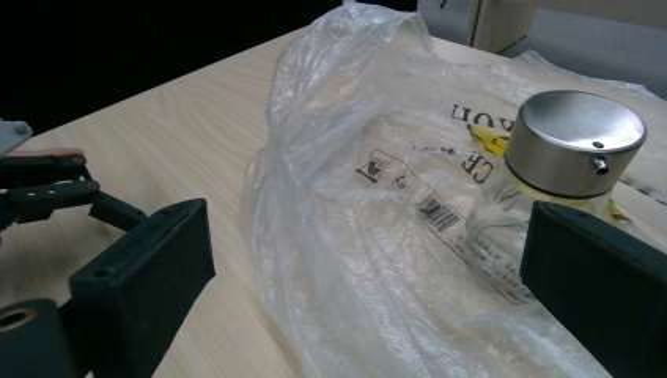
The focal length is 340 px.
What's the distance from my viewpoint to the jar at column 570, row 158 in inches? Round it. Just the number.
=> 6
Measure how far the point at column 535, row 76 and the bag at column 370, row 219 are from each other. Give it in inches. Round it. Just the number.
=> 6
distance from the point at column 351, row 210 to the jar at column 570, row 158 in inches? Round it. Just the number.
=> 6
